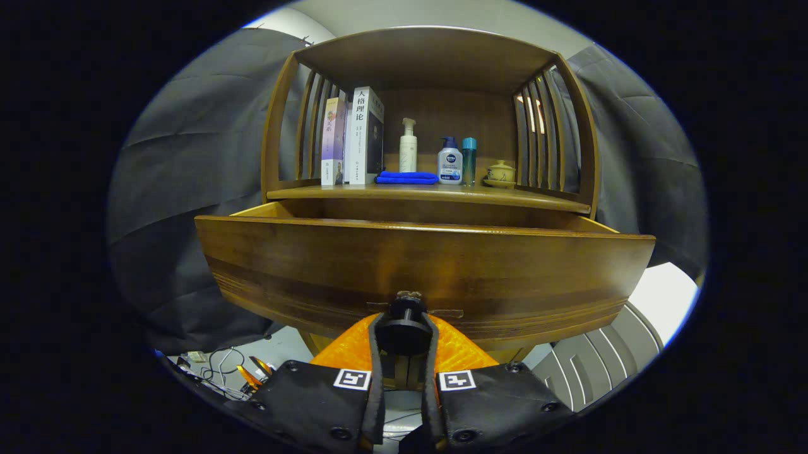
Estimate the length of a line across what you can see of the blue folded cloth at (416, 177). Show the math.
Actual size ≈ 13.6 cm
Edge pixels: (376, 177), (439, 178)
Apparent size = √((439 - 376)² + (178 - 177)²) = 63 px
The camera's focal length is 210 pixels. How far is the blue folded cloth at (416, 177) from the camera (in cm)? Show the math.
Distance from the camera = focal length × actual size / apparent size = 210 × 13.6 / 63 = 45.3 cm
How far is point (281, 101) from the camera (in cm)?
24.3
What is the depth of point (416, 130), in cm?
53.6
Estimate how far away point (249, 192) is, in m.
0.656
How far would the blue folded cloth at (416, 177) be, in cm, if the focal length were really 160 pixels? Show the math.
Distance from the camera = focal length × actual size / apparent size = 160 × 13.6 / 63 = 34.5 cm
